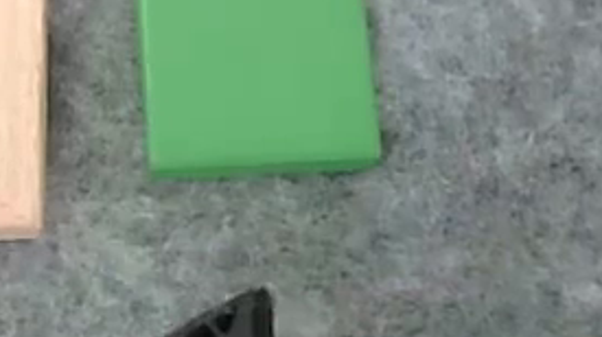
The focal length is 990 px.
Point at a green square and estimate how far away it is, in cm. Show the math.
Position in the image: (255, 60)
Edge pixels: (141, 64), (371, 51)
Size in the image = sqrt((371 - 141)^2 + (64 - 51)^2) = 230 px
Real size ≈ 3.6 cm
Depth = focal length * real size / size in the image = 990 * 3.6 / 230 = 15.5 cm
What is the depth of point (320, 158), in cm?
15.3
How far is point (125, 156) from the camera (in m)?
0.154
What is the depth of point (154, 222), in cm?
15.3
